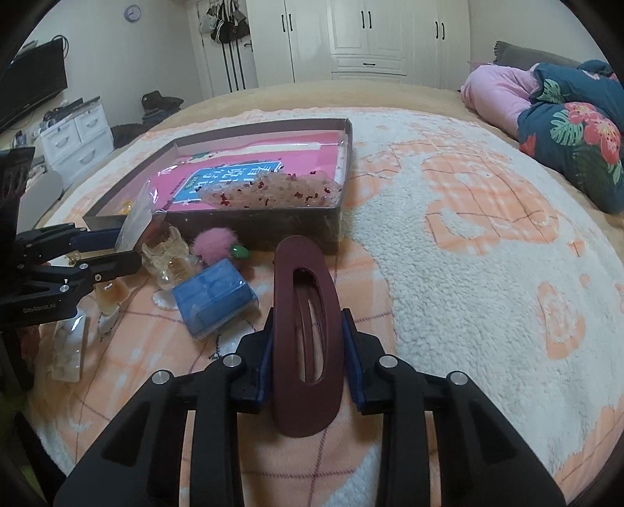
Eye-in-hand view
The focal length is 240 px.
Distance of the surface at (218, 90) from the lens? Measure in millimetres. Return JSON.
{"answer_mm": 2517}
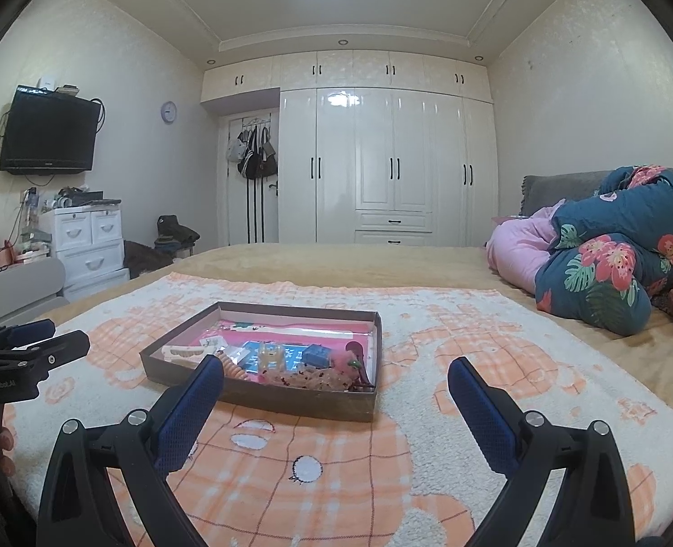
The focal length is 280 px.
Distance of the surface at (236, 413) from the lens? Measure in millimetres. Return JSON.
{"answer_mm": 256}
